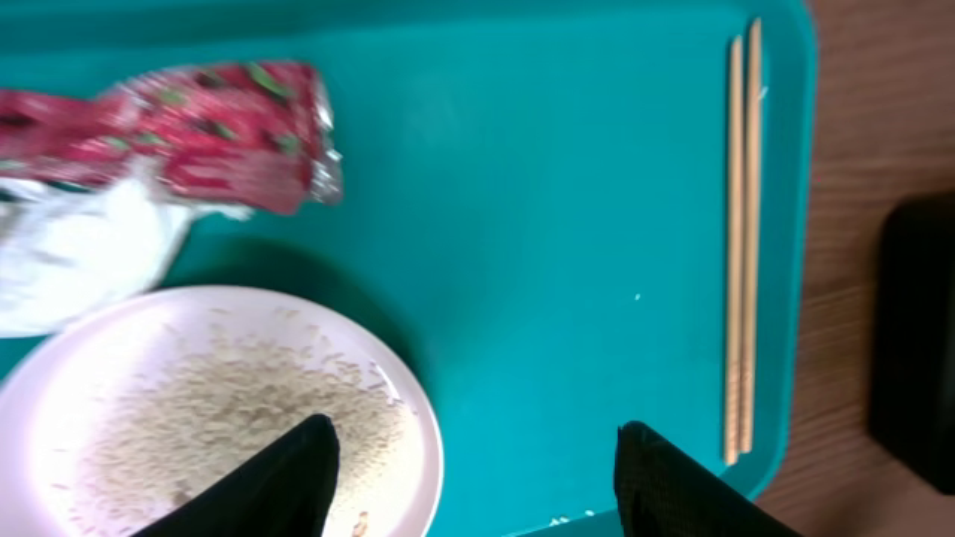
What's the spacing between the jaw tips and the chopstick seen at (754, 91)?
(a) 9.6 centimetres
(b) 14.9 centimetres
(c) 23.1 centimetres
(c) 23.1 centimetres
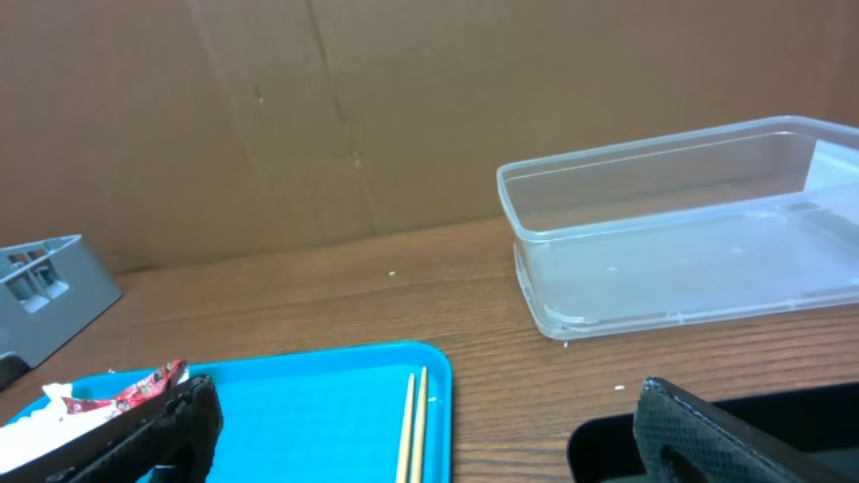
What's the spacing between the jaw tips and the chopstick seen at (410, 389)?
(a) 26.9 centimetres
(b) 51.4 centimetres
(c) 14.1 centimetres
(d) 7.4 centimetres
(a) 26.9 centimetres
